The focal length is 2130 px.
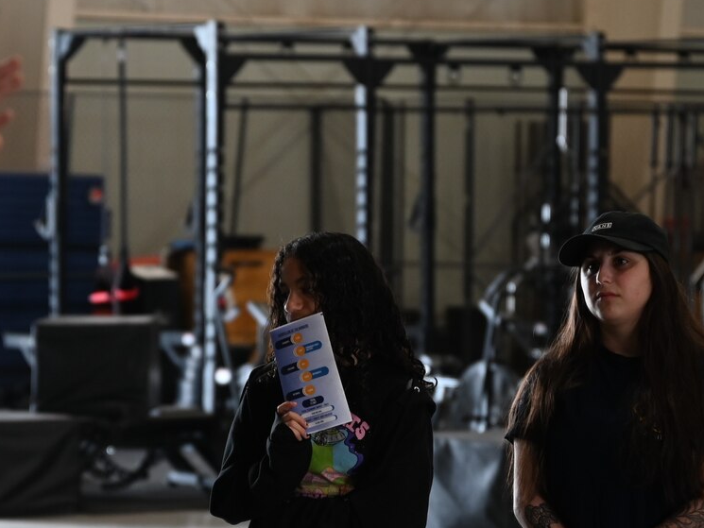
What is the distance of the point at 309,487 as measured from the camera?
4001 millimetres

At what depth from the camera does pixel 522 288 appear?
19.5 m

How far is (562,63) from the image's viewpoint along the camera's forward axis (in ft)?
46.0

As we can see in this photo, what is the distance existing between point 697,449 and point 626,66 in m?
11.0

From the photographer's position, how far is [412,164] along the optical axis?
69.6 ft

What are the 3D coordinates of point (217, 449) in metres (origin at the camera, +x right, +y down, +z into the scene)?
(-0.80, 1.11, 12.73)

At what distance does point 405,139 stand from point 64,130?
6.40m

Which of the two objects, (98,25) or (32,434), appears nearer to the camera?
(32,434)

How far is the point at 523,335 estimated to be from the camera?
647 inches

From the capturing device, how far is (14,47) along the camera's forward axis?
705 inches

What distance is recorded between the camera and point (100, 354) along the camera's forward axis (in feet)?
40.2

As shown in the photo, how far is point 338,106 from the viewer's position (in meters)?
15.3

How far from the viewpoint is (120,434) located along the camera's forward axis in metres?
12.3

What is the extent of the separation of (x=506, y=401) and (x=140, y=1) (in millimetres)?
7317

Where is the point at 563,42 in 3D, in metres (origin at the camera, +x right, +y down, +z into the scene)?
(1.55, -1.62, 15.74)

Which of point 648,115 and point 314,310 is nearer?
point 314,310

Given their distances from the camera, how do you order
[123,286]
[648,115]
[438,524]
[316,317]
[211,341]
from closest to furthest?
[316,317], [438,524], [211,341], [123,286], [648,115]

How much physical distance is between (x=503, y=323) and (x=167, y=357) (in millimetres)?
3272

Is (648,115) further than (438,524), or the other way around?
(648,115)

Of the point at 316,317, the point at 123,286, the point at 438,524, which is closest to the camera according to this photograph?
the point at 316,317

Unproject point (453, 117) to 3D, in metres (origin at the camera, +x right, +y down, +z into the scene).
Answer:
(0.98, -1.42, 20.81)

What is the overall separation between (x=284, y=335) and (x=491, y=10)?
657 inches

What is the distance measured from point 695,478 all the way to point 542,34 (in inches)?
663
